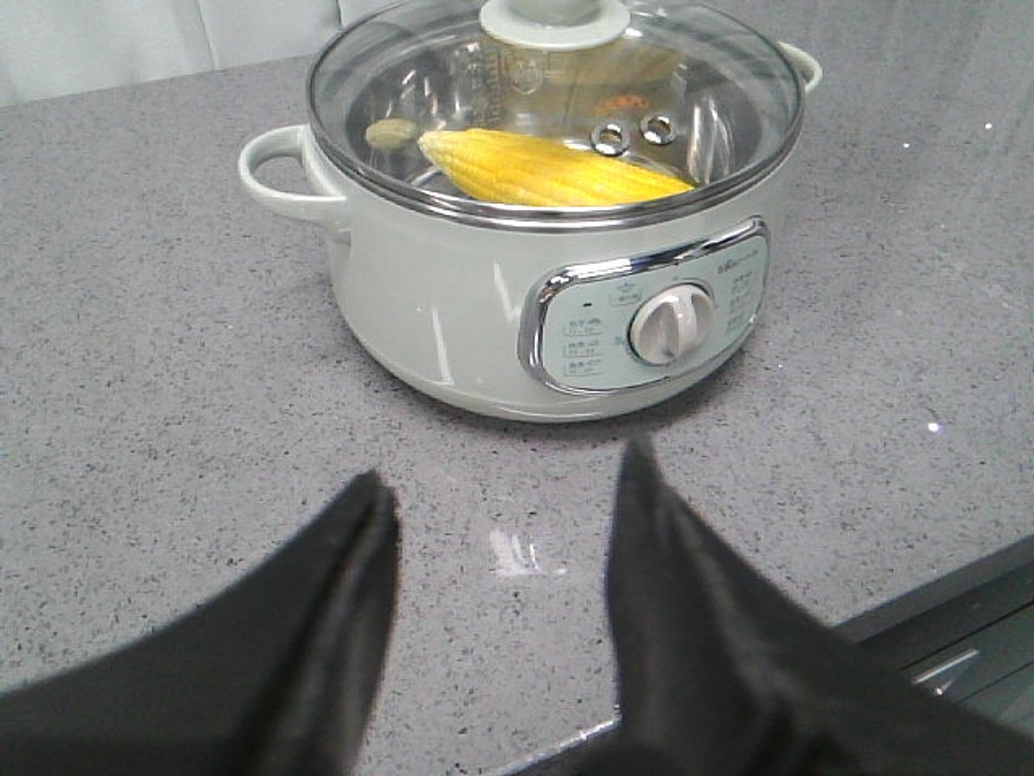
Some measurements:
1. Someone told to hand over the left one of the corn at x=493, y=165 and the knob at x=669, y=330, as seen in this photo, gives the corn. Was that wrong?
No
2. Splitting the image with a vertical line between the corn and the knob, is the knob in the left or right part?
Right
